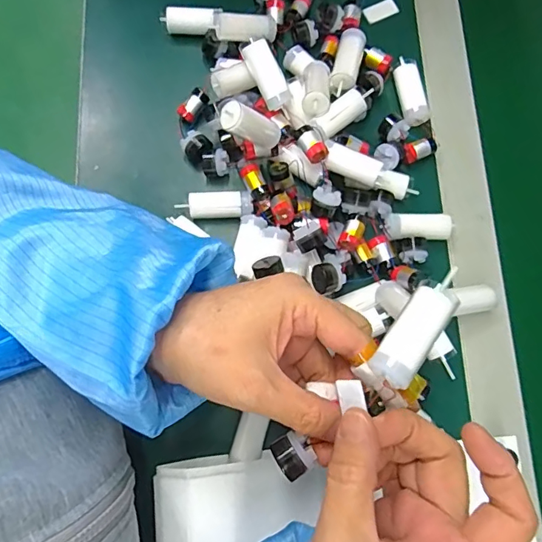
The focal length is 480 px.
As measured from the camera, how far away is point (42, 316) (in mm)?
237

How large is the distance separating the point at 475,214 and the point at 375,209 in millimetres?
88

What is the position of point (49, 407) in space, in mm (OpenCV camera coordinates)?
(-116, 72, 251)

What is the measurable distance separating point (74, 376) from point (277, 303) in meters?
0.103

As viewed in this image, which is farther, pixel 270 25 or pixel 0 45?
pixel 0 45

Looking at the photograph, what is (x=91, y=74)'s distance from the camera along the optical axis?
406 millimetres

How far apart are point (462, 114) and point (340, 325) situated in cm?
27.7

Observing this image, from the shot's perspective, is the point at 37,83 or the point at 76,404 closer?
the point at 76,404

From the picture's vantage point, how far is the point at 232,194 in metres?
0.367

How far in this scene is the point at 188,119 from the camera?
0.387 metres

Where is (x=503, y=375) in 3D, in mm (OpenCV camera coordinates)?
(179, 80, 364)

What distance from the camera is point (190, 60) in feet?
1.349

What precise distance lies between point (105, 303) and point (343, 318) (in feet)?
0.383

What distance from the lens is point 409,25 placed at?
0.428m

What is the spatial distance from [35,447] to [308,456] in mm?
135

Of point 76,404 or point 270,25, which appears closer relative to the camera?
point 76,404

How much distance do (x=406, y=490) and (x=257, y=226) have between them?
0.674ft

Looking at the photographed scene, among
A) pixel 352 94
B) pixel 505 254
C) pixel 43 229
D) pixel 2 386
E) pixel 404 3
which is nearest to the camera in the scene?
pixel 2 386

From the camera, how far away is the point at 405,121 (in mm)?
383

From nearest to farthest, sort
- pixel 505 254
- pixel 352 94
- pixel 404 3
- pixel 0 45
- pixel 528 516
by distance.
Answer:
1. pixel 528 516
2. pixel 352 94
3. pixel 404 3
4. pixel 505 254
5. pixel 0 45

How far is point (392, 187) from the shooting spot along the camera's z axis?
37.4cm

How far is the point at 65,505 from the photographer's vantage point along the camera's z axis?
216 millimetres

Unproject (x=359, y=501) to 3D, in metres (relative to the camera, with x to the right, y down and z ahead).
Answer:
(0.036, 0.095, 0.197)
